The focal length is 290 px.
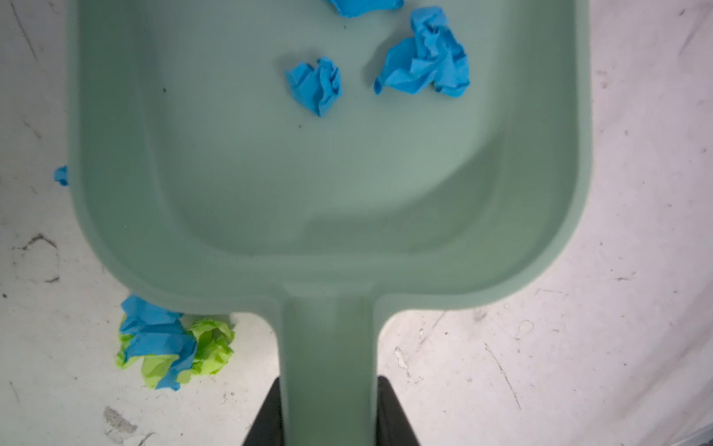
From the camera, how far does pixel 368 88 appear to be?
0.340 ft

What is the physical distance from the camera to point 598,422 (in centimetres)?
16.3

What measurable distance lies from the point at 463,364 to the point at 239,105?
14.6 cm

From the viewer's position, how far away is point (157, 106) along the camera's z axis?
97 mm

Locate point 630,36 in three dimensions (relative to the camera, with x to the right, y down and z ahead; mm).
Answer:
(97, -62, 115)

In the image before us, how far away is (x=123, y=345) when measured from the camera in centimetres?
11.4

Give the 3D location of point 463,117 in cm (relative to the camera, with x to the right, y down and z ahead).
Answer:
(3.6, -3.4, 10.7)

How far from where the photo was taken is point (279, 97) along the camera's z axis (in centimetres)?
10.2

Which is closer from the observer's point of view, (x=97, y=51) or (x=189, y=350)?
(x=97, y=51)

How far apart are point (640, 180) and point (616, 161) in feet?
0.045

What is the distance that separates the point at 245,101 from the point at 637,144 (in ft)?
0.495

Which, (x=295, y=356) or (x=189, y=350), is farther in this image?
(x=189, y=350)

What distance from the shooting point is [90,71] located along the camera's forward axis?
0.254 feet

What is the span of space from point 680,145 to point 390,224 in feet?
0.392

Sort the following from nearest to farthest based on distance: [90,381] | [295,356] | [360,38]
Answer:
[295,356], [360,38], [90,381]

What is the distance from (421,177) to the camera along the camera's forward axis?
10.8cm

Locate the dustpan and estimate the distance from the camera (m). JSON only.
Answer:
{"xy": [330, 187], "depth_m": 0.106}

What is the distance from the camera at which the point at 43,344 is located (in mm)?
126

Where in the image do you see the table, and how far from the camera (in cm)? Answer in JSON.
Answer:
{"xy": [602, 332], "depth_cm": 14.8}
